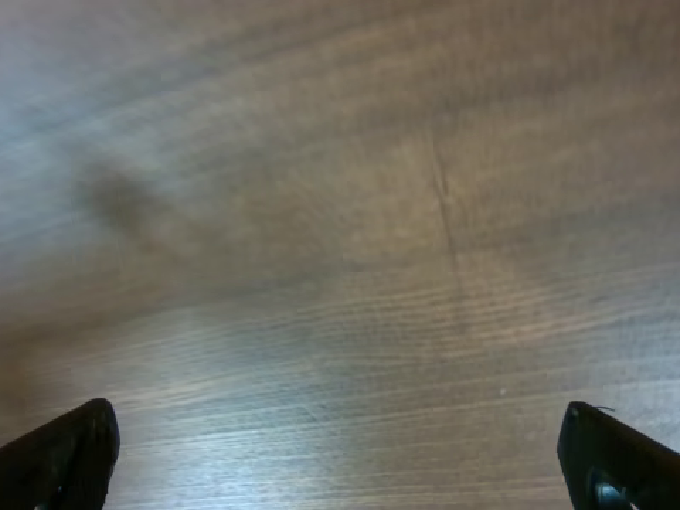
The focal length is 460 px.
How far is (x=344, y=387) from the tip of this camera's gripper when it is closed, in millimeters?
136

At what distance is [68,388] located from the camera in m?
0.26

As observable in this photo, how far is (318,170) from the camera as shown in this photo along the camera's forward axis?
0.21 meters

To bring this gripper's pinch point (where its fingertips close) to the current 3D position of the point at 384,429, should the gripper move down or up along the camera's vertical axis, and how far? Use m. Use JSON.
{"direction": "down", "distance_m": 0.052}

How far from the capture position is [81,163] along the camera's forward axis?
0.737 feet

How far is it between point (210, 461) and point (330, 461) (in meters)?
0.07

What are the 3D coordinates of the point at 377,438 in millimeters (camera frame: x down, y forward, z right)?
(92, 230, 19)

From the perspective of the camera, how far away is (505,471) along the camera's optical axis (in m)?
0.22

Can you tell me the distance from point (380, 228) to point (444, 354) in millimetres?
66

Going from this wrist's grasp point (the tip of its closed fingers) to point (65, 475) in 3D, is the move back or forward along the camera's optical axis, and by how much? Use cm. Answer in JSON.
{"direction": "back", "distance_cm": 1.8}

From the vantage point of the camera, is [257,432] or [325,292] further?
[257,432]

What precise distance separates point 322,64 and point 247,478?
0.703 feet

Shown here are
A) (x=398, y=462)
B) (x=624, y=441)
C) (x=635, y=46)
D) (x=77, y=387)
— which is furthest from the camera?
(x=77, y=387)

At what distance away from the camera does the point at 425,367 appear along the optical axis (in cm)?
21.8

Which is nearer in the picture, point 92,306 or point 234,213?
point 234,213

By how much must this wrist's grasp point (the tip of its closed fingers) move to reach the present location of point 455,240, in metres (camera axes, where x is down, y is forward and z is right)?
(-0.041, 0.107, 0.051)

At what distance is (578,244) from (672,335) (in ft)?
0.19

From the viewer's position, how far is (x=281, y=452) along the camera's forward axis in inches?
9.51

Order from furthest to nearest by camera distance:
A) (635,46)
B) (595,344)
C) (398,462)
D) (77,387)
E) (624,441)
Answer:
1. (77,387)
2. (398,462)
3. (595,344)
4. (635,46)
5. (624,441)

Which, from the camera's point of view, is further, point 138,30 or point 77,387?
point 77,387

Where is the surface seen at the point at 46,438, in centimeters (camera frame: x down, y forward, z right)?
(3.0, 7.3, -4.8)

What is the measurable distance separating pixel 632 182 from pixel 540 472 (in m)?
0.14

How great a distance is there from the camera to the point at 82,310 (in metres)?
0.24

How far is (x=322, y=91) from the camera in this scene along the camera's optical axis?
0.20m

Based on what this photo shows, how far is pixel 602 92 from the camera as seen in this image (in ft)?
0.59

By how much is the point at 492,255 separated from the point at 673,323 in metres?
0.08

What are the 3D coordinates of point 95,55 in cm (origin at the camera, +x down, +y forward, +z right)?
(-9.3, 21.2, -11.4)
